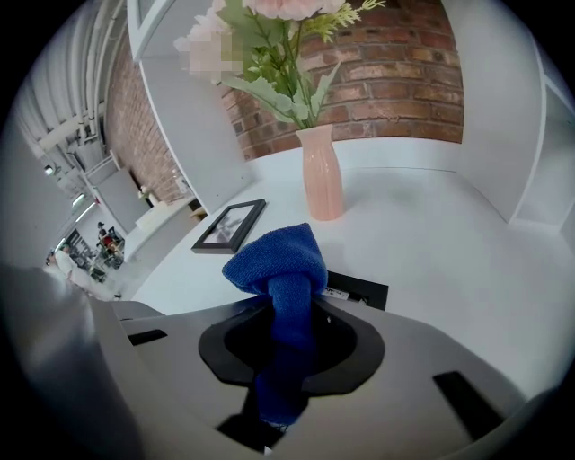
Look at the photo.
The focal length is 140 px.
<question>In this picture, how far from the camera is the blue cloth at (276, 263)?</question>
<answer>about 8.9 cm</answer>
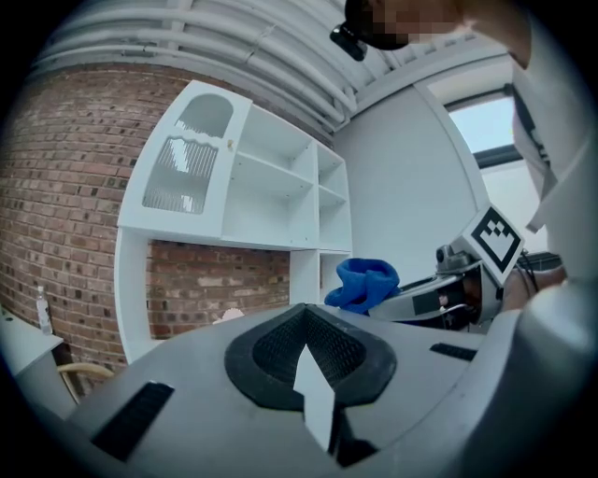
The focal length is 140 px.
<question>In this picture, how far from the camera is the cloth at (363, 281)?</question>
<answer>about 12.9 cm</answer>
